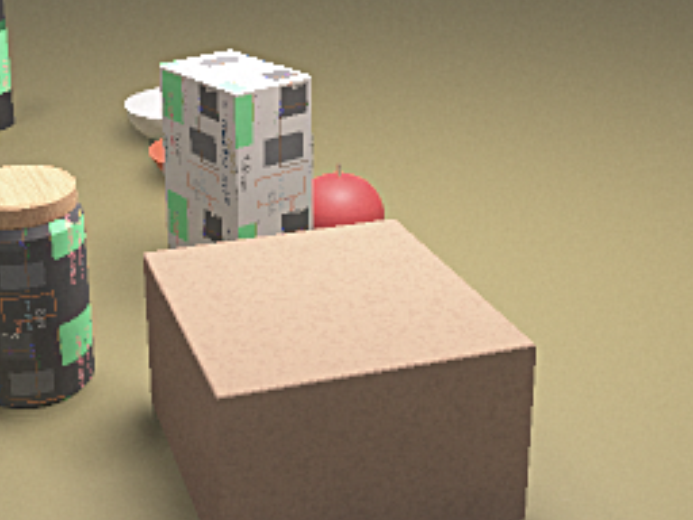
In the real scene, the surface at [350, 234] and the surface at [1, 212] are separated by 201 mm, point to point.
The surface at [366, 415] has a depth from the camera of 530 mm.
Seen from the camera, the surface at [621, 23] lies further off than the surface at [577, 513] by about 980 mm.
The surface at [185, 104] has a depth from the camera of 754 mm.
